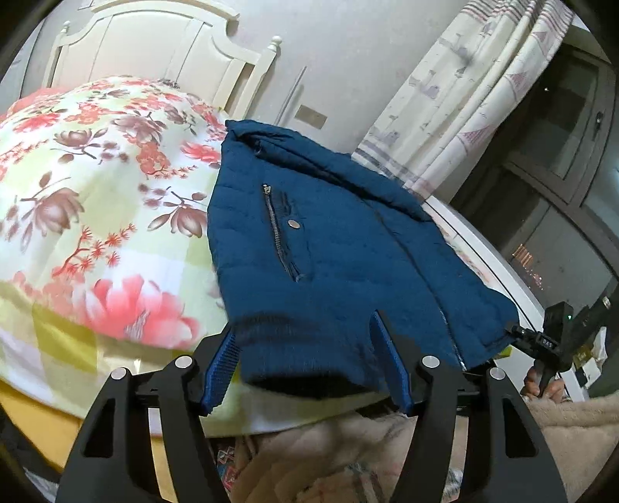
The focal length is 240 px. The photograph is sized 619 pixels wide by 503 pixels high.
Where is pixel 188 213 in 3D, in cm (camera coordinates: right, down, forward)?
(-11.6, -4.0, 20.3)

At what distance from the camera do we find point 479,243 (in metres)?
0.65

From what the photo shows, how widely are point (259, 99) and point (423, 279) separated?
4.192ft

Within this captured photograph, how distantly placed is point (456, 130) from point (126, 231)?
997 millimetres

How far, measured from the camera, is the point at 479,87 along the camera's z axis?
0.59 metres

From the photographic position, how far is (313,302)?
0.15 metres

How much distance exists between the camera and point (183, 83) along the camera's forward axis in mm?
883

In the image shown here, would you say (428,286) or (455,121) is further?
(455,121)

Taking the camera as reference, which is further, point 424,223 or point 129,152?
point 424,223

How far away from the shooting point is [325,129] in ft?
4.24

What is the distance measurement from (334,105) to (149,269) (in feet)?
4.62

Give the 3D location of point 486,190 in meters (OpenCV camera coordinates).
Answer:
(1.028, -0.385, 1.086)

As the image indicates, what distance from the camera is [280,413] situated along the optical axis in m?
0.12

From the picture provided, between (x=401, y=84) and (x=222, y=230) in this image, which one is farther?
(x=401, y=84)

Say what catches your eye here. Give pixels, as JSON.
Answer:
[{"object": "floral bed", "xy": [97, 186]}]

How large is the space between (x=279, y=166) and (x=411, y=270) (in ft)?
0.83

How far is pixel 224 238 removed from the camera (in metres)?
0.16

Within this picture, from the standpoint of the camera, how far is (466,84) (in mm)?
691
